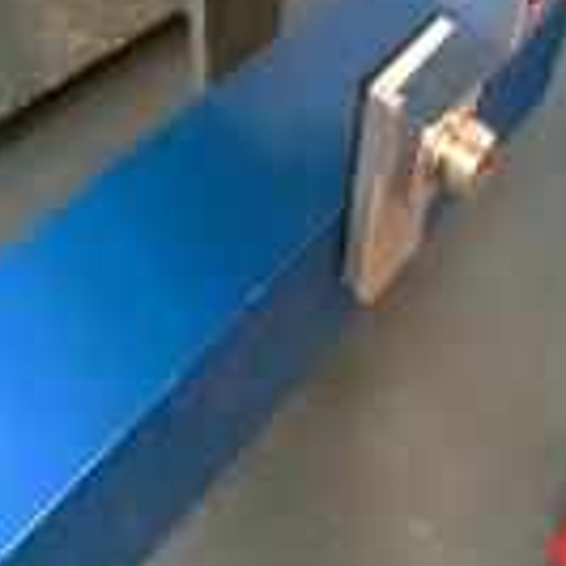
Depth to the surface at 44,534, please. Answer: ~10.9 cm.
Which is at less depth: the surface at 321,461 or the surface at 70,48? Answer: The surface at 321,461.
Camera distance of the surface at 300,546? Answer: ~13.2 cm.
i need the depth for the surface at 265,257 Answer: ~13.6 cm.
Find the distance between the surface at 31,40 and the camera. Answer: ~17.9 cm.
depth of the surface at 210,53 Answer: ~16.1 cm.
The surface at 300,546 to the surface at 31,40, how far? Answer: ~12.3 cm.
